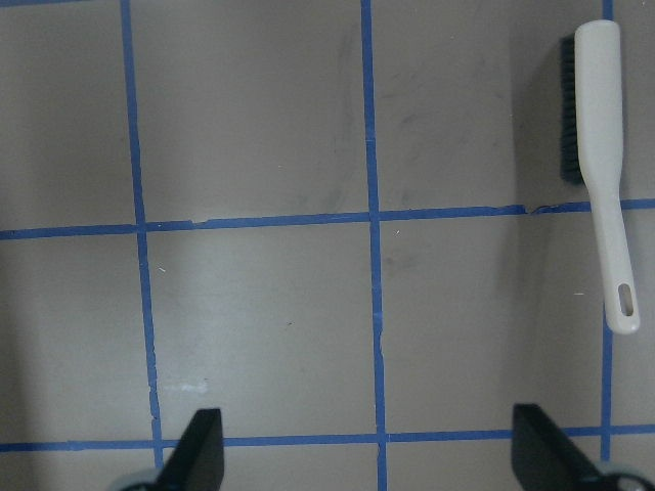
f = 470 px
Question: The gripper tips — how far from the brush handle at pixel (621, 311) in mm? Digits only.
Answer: 339

